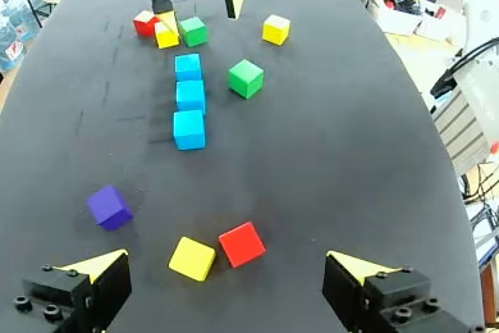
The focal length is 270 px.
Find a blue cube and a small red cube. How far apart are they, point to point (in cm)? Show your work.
Blue cube: at (190, 122), depth ≈ 27.5 cm
Small red cube: at (243, 246), depth ≈ 21.7 cm
Offset across the image ≈ 12.2 cm
Depth offset = 27.5 − 21.7 = 5.8 cm
Straight-line distance = √(offset across the image² + depth offset²) = √(12.2² + 5.8²) = 13.5 cm
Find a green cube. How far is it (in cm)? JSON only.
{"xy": [246, 77], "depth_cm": 30.1}
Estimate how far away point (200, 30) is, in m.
0.353
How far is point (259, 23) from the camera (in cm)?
39.6
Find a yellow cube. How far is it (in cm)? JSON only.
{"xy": [192, 259], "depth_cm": 21.2}
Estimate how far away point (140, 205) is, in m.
0.265
